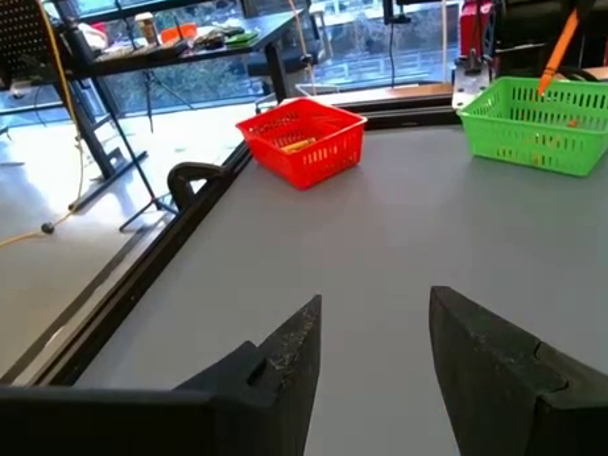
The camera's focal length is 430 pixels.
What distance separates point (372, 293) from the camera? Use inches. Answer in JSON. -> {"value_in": 13.6}
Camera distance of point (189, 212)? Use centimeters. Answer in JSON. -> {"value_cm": 49.3}
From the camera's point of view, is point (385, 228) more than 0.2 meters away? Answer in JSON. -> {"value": true}
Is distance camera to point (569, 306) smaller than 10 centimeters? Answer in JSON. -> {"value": false}
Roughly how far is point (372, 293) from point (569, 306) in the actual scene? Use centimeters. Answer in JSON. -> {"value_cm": 14.3}
